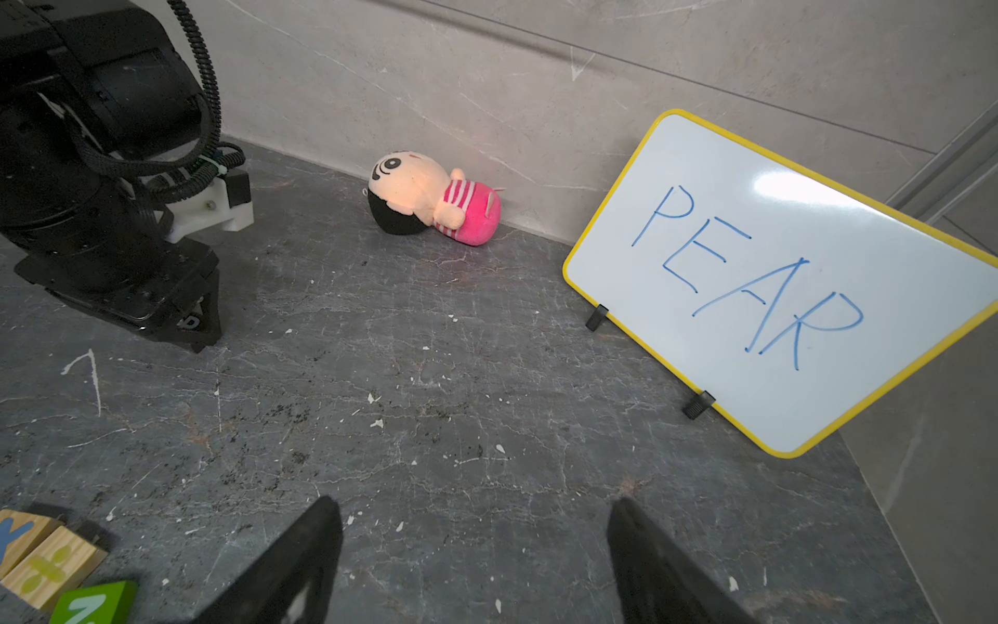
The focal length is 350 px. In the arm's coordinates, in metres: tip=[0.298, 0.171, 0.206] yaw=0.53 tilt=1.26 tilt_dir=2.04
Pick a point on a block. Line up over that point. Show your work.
Block: pixel (67, 568)
Going straight down, the gripper lands at: (426, 614)
Offset right in the image ~ -0.212 m
Offset up in the image ~ 0.010 m
Image right, in the arm's axes = (cos(yaw), sin(yaw)) = (cos(0.53), sin(0.53)) = (0.863, 0.506)
Image up, in the arm's axes = (-sin(yaw), cos(yaw)) = (-0.506, 0.863)
Move = offset right * image right + offset up * image up = -0.212 * (0.863, 0.506) + 0.010 * (-0.506, 0.863) = (-0.188, -0.099) m
Goal = tip + move = (0.298, 0.171) + (-0.188, -0.099) = (0.110, 0.072) m
Distance to move = sqrt((-0.188)**2 + (-0.099)**2) = 0.212 m
Lined up to begin with (within 0.02 m)? 0.212 >= 0.02, so no
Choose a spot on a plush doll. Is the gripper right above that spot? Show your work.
Plush doll: pixel (417, 198)
Going straight down, the gripper lands at: (426, 614)
Offset right in the image ~ -0.060 m
Offset up in the image ~ 0.363 m
Image right, in the arm's axes = (cos(yaw), sin(yaw)) = (cos(0.53), sin(0.53)) = (0.863, 0.506)
Image up, in the arm's axes = (-sin(yaw), cos(yaw)) = (-0.506, 0.863)
Move = offset right * image right + offset up * image up = -0.060 * (0.863, 0.506) + 0.363 * (-0.506, 0.863) = (-0.235, 0.283) m
Goal = tip + move = (0.298, 0.171) + (-0.235, 0.283) = (0.063, 0.454) m
Distance to move = sqrt((-0.235)**2 + 0.283**2) = 0.368 m
Lined up (within 0.02 m)? 0.368 >= 0.02, so no
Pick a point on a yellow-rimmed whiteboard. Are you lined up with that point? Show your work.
Yellow-rimmed whiteboard: pixel (791, 295)
Going straight down, the gripper lands at: (426, 614)
Offset right in the image ~ 0.304 m
Offset up in the image ~ 0.211 m
Image right, in the arm's axes = (cos(yaw), sin(yaw)) = (cos(0.53), sin(0.53)) = (0.863, 0.506)
Image up, in the arm's axes = (-sin(yaw), cos(yaw)) = (-0.506, 0.863)
Move = offset right * image right + offset up * image up = 0.304 * (0.863, 0.506) + 0.211 * (-0.506, 0.863) = (0.156, 0.336) m
Goal = tip + move = (0.298, 0.171) + (0.156, 0.336) = (0.454, 0.507) m
Distance to move = sqrt(0.156**2 + 0.336**2) = 0.370 m
Lined up (within 0.02 m)? 0.370 >= 0.02, so no
